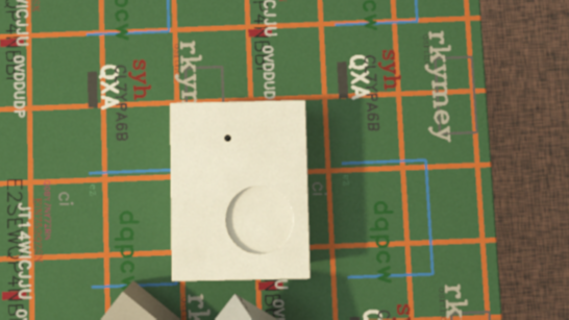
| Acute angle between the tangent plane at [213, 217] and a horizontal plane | 0 deg |
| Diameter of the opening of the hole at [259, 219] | 4.3 cm |
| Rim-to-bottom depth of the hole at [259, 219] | 0.5 cm |
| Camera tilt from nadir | 4 deg |
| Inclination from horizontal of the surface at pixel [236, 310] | 60 deg |
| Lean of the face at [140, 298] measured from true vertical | 1 deg |
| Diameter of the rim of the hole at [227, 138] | 0.5 cm |
